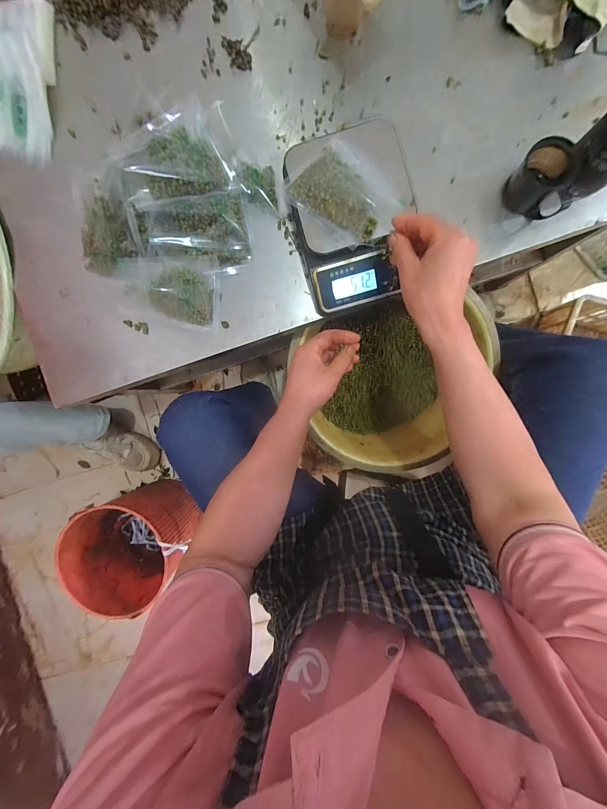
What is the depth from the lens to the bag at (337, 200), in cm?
36.2
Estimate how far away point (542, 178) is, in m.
0.36
